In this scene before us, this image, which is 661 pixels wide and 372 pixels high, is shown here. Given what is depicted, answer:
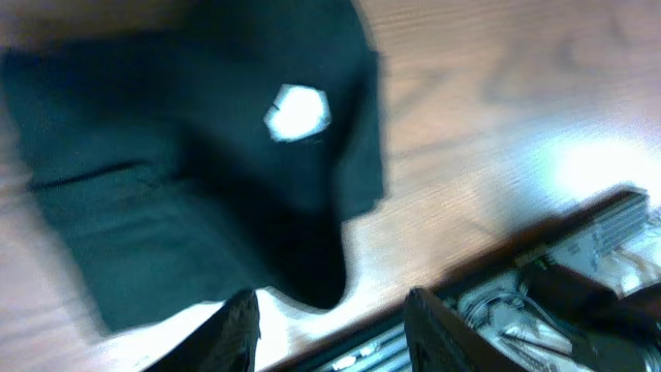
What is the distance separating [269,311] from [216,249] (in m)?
0.072

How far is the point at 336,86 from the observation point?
0.247 meters

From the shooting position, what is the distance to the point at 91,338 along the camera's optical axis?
0.748 ft

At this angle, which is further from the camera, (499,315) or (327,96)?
(499,315)

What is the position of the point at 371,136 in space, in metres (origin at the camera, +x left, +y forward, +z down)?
(-0.031, 0.268, -0.040)

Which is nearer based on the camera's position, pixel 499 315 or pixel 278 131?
pixel 278 131

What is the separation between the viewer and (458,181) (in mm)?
313

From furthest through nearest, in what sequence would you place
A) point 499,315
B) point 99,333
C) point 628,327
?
point 499,315 → point 628,327 → point 99,333

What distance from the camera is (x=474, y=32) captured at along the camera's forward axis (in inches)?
10.96

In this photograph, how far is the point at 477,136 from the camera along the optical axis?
309mm

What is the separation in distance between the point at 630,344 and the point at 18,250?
42.1 cm

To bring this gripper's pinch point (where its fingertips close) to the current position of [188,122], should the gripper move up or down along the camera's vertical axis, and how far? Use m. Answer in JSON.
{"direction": "up", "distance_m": 0.075}

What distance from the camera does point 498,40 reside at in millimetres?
289

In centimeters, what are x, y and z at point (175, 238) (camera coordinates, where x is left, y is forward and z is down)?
(10.9, 23.2, 3.6)

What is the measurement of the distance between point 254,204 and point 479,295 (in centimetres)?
23.4

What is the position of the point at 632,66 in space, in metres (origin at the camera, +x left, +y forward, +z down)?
(-0.329, 0.364, -0.132)

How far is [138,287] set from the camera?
22.9 centimetres

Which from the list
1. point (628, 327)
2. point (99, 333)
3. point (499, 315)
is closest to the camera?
point (99, 333)

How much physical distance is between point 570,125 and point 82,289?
1.501 ft

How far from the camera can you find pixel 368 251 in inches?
11.65

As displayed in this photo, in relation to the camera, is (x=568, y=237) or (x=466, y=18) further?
(x=568, y=237)

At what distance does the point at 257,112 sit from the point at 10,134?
13.7 centimetres

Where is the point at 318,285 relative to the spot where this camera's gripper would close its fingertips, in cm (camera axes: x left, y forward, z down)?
(1.1, 19.1, 5.1)

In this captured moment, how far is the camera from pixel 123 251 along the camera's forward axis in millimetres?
220

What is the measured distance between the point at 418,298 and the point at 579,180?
0.397 m

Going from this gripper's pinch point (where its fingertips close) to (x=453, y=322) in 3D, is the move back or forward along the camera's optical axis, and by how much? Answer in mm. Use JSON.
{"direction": "back", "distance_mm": 23}

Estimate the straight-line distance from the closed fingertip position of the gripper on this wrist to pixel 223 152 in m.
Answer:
0.163
